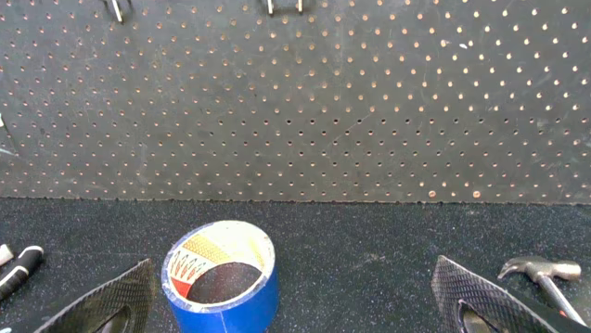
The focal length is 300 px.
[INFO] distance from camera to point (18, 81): 341 mm.
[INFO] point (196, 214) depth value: 367 mm.
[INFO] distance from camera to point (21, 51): 327 mm.
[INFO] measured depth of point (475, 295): 78 mm.
